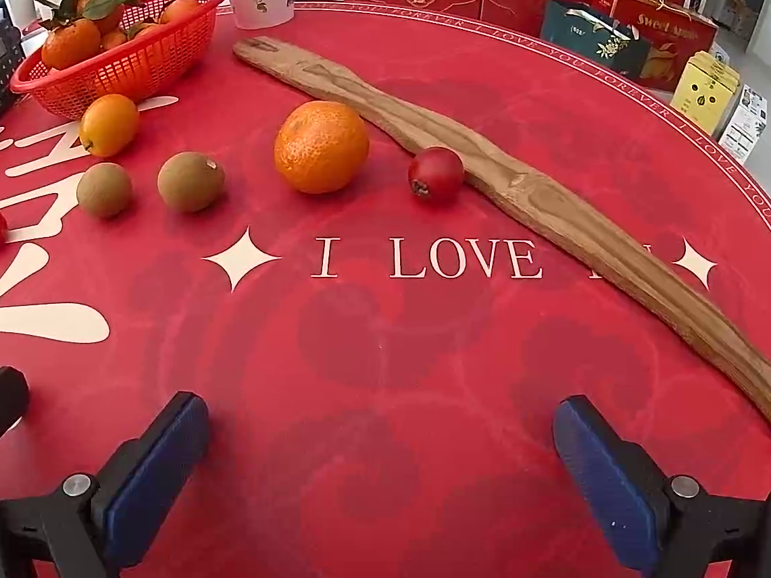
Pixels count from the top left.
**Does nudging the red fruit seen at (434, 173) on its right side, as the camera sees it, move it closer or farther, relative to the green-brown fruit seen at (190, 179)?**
Closer

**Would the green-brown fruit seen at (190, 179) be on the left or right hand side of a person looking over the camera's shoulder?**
Left

